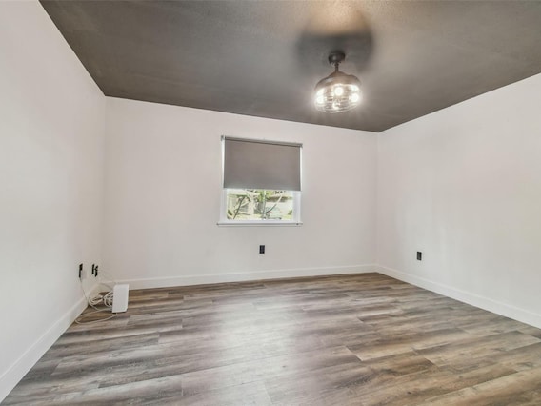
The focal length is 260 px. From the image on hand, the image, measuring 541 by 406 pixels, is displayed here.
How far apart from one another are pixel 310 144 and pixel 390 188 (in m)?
1.44

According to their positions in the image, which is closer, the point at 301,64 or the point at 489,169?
the point at 301,64

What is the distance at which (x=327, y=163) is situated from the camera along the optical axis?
403 cm

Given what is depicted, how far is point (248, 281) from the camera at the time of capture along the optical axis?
358 centimetres

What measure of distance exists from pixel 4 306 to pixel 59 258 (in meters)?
0.69

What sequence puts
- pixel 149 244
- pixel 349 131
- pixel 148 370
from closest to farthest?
pixel 148 370
pixel 149 244
pixel 349 131

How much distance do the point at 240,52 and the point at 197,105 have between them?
136 cm

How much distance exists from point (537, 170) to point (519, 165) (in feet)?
0.49

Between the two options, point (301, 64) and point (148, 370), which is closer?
point (148, 370)

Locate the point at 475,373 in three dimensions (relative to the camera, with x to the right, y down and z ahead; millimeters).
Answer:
(1311, 1083, 1610)

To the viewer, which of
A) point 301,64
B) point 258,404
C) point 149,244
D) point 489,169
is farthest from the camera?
point 149,244

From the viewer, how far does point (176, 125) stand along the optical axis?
3363 mm

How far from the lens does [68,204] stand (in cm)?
220

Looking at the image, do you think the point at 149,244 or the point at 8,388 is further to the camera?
the point at 149,244

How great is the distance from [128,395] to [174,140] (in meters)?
2.69

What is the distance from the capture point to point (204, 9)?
5.45 feet

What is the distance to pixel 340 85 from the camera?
84.1 inches

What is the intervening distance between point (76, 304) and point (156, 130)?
2050 mm

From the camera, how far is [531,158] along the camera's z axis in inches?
91.3

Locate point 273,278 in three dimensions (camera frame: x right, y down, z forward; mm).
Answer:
(56, 1076, 3704)

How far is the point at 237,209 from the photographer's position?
368 cm

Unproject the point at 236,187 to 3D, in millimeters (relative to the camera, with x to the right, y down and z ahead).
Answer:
(-454, -215, 3583)

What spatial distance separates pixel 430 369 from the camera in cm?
165
